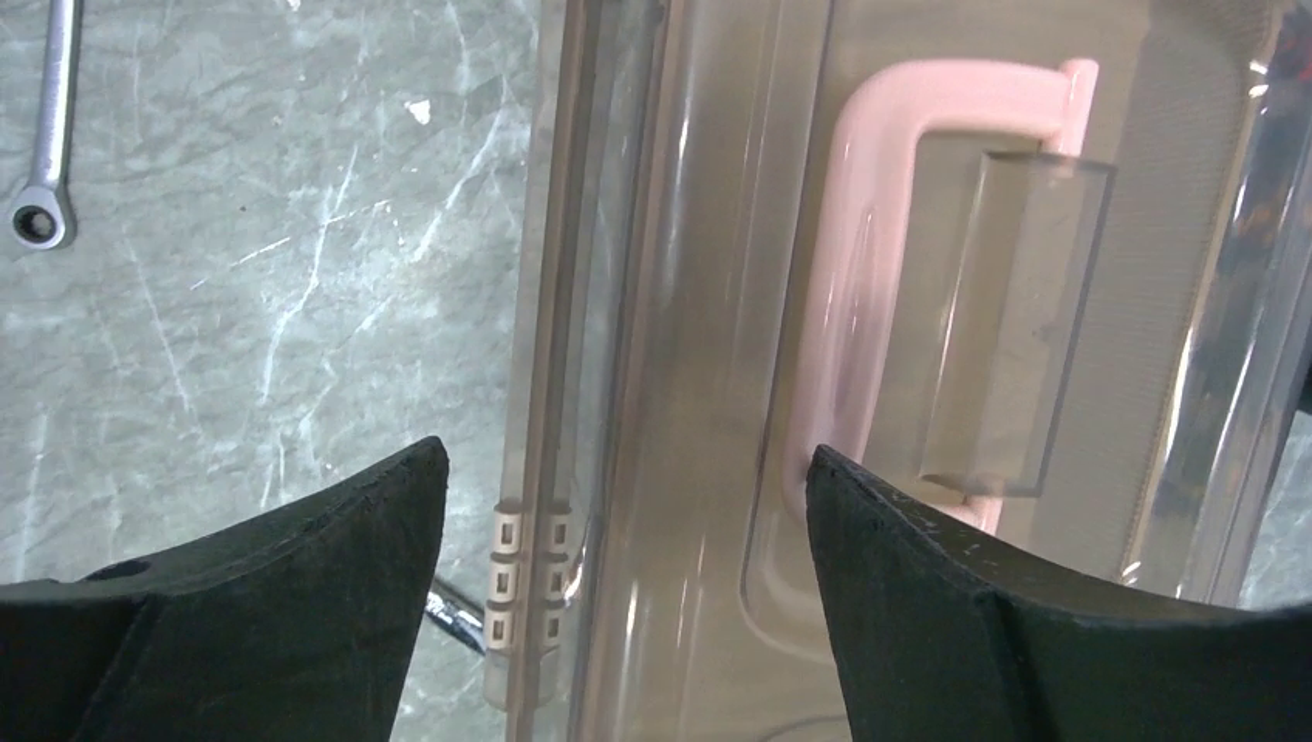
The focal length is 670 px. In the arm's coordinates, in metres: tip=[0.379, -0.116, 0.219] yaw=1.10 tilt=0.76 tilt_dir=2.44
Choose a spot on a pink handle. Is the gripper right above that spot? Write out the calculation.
Pink handle: at (941, 93)
Going straight down, the gripper lands at: (558, 349)
Gap right in the picture: about 0.067 m
Gap up in the picture: about 0.079 m
Picture right, in the arm's axes = (cos(yaw), sin(yaw)) = (cos(1.10), sin(1.10)) = (0.454, 0.891)
Picture up, in the arm's axes = (-sin(yaw), cos(yaw)) = (-0.891, 0.454)
Move = gap right * picture right + gap up * picture up = 0.067 * (0.454, 0.891) + 0.079 * (-0.891, 0.454) = (-0.040, 0.096) m
Target = tip + move = (0.379, -0.116) + (-0.040, 0.096) = (0.339, -0.020) m
Distance to move = sqrt((-0.040)^2 + 0.096^2) = 0.104 m
Lined up (within 0.02 m)? 0.104 >= 0.02, so no
